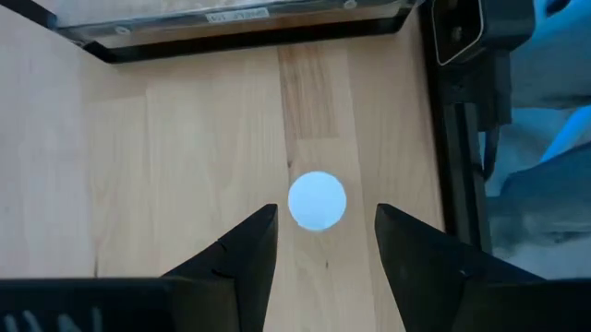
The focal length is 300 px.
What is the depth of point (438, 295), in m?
0.065
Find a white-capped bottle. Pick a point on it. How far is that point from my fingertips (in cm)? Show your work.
Where the fingertips would meet: at (325, 221), depth ≈ 11.0 cm
White-capped bottle: at (319, 200), depth ≈ 13.5 cm
Forward = object depth - fingertip depth = 13.5 - 11.0 = 2.5 cm
Right of the fingertips ≈ -0.1 cm
Down from the fingertips ≈ -0.5 cm
Total distance = sqrt(forward^2 + right^2 + down^2) = sqrt(2.5^2 + (-0.1)^2 + (-0.5)^2) = 2.6 cm
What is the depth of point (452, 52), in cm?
17.0
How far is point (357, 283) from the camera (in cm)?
19.2
